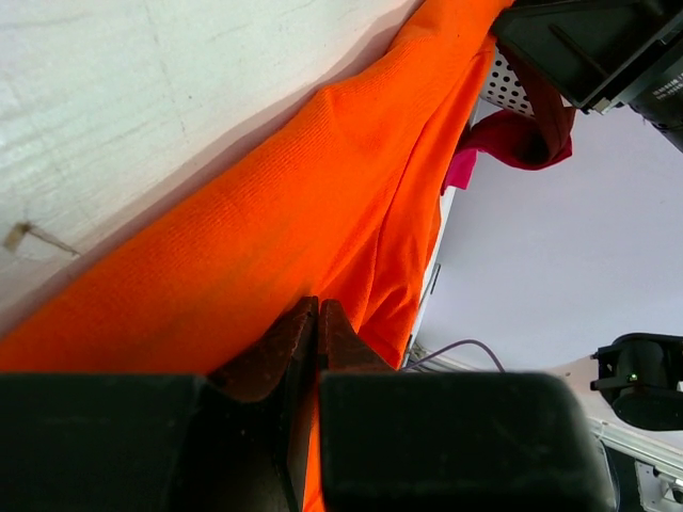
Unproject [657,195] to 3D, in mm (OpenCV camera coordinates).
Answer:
(482, -96, 615)

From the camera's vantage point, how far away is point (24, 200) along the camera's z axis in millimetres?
47

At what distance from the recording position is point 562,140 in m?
0.399

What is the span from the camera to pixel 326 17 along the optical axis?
99mm

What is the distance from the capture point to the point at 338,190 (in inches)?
5.08

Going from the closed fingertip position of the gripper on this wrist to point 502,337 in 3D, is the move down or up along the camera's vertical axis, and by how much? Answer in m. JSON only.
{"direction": "down", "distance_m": 0.154}

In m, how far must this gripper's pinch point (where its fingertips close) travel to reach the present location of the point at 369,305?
0.048

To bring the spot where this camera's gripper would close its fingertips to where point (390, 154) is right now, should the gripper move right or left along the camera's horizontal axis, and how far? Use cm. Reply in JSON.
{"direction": "right", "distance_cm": 2.7}

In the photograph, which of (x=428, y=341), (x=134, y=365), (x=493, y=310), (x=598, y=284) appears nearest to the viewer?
(x=134, y=365)

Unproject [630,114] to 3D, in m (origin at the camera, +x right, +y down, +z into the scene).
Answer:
(0.405, -0.199, 0.566)

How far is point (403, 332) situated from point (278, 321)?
111mm

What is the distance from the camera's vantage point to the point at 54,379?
0.035 meters

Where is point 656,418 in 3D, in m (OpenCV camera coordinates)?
(0.348, 0.171, 0.447)

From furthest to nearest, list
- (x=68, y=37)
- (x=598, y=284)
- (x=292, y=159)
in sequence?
(x=598, y=284) → (x=292, y=159) → (x=68, y=37)

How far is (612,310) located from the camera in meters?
0.760

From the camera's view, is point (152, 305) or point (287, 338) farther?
point (287, 338)

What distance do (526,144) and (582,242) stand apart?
1.215 ft

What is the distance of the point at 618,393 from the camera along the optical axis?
456mm

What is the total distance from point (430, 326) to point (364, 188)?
0.897 metres

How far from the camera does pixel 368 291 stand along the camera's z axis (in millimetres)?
179

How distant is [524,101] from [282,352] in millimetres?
412

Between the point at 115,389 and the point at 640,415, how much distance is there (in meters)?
0.570

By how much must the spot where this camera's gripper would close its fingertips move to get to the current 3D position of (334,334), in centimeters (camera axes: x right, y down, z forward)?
(0.6, 0.2, -4.4)

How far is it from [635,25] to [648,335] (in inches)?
14.91

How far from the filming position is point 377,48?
0.448ft

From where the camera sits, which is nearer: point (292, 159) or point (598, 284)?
point (292, 159)

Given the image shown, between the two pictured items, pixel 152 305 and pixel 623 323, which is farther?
pixel 623 323
